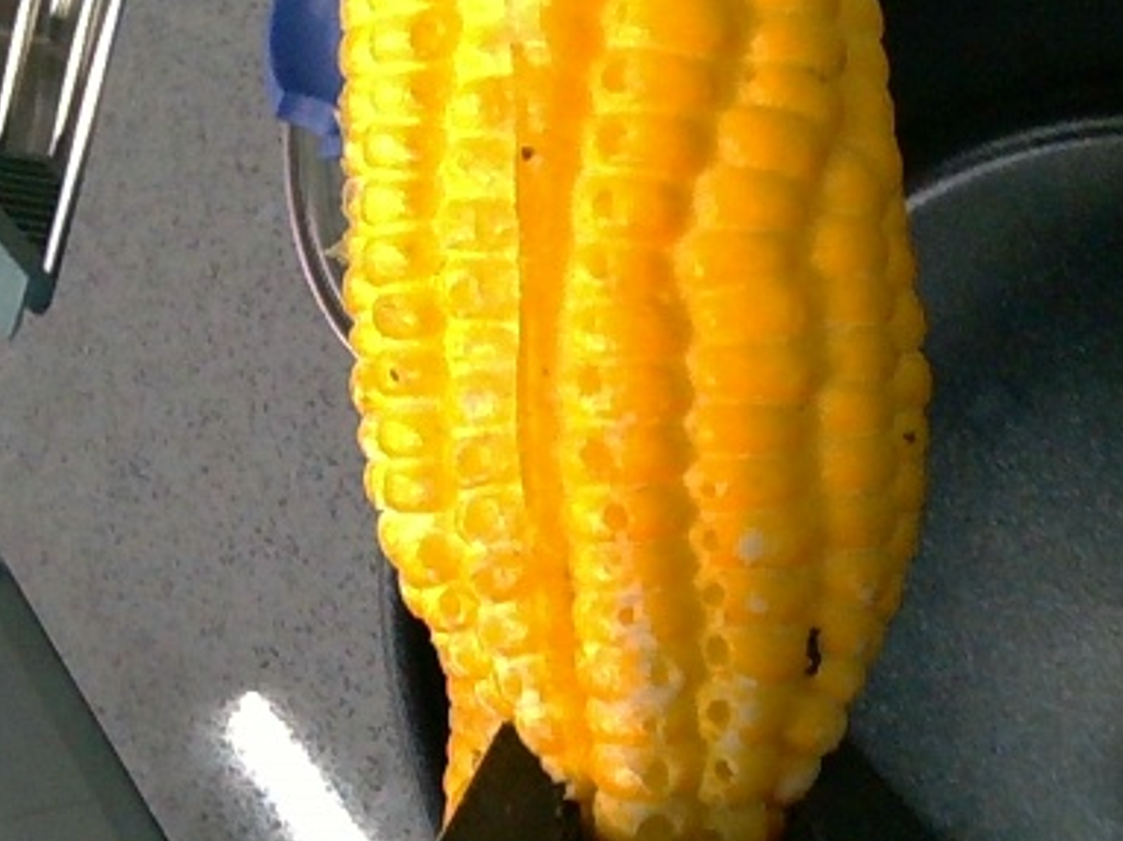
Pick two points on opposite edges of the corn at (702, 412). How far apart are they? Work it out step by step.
Physical span ~ 4.2 cm
Opposite edges: (361, 418), (920, 409)
Span in the image = sqrt((920 - 361)**2 + (418 - 409)**2) = 559 px
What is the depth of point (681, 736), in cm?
7.7
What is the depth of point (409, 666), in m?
0.18
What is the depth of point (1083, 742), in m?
0.19
